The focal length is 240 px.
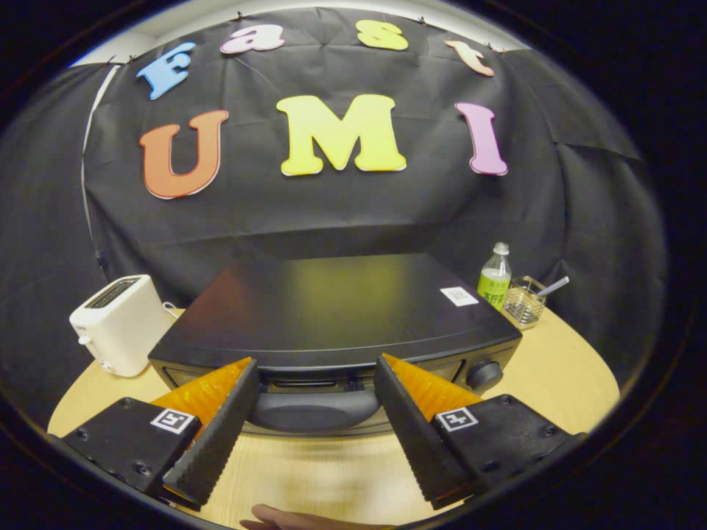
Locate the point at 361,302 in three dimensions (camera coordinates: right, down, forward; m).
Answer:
(0.009, 0.041, 0.228)

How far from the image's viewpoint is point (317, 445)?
22.0 centimetres

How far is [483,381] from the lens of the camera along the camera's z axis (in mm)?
162

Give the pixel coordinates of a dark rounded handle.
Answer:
(315, 408)

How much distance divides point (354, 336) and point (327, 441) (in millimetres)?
203

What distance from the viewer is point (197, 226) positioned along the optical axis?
562 millimetres

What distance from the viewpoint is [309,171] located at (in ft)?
1.914

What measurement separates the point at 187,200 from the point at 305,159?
35.6cm

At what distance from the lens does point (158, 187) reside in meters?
0.503

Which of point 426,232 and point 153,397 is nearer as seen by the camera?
point 153,397

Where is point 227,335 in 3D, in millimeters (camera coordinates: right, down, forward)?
(-101, 66, 170)

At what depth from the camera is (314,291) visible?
9.92 inches

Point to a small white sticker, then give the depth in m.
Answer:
[459,297], 0.235 m

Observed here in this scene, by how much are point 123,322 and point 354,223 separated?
595 millimetres

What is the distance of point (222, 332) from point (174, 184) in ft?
2.040

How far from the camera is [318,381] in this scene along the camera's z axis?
5.77 inches

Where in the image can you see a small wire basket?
(525, 300)

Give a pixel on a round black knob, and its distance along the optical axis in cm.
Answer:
(484, 373), 16.6 cm

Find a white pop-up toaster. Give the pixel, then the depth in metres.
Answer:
(118, 324), 0.248 metres

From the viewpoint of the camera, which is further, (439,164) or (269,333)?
(439,164)

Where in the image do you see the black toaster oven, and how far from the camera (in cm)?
(333, 316), 20.5 cm

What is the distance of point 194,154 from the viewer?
509 mm
